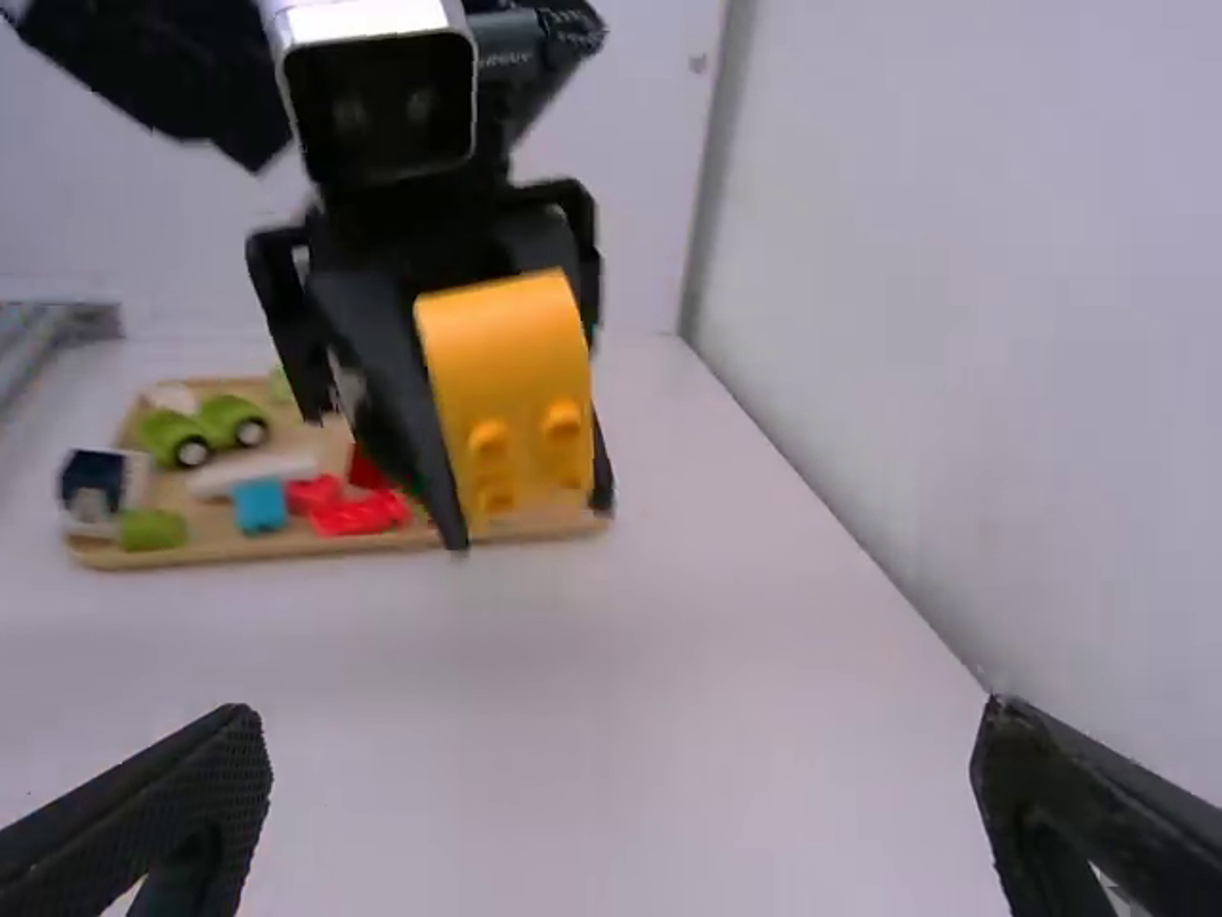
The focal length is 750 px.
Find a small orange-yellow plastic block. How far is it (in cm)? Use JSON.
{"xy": [506, 358], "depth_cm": 15.2}
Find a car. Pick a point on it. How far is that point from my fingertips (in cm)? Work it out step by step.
Where the fingertips would meet: pixel (618, 741), depth ≈ 9.5 cm
Car: pixel (226, 421), depth ≈ 59.3 cm
Ahead = object depth − fingertip depth = 59.3 − 9.5 = 49.8 cm
Right of the fingertips ≈ -30.9 cm
Down from the fingertips ≈ -7.1 cm
Straight-line distance = √(ahead² + right² + down²) = √(49.8² + (-30.9)² + (-7.1)²) = 59.0 cm
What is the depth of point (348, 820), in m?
0.36
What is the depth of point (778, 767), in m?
0.41
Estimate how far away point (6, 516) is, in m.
0.52
